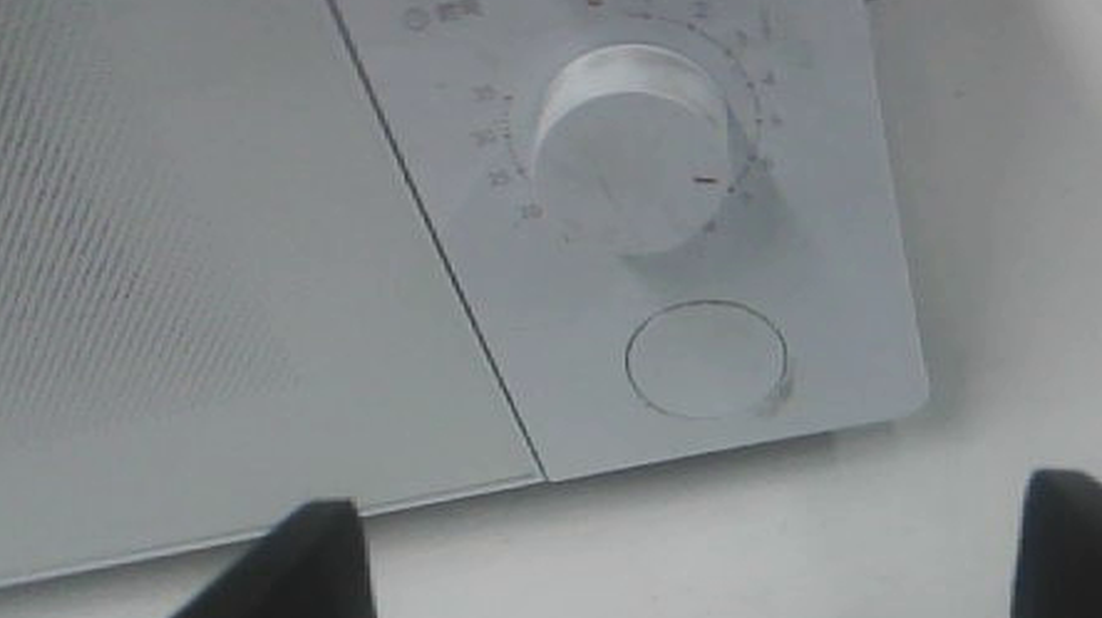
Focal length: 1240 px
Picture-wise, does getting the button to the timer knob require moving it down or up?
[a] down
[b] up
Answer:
b
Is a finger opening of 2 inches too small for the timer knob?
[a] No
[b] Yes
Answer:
a
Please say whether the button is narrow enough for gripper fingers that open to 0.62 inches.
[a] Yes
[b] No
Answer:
b
